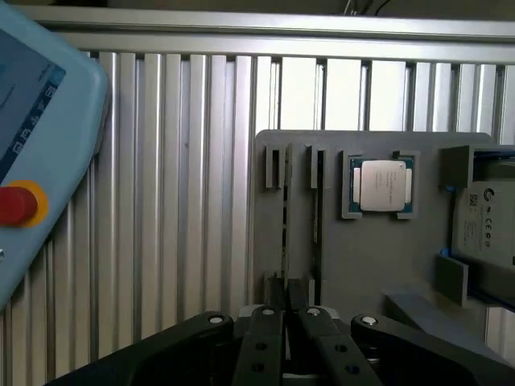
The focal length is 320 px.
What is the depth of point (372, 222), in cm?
27.6
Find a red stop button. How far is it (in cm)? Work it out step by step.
Location: (18, 203)
Endpoints: (18, 187), (18, 224)
Span in pixels = 224 - 187 = 37 px
Actual span ≈ 2.7 cm
Distance from the camera = focal length × actual span / span in pixels = 320 × 2.7 / 37 = 23.4 cm
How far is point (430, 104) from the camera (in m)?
0.282
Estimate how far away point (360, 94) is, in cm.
28.2
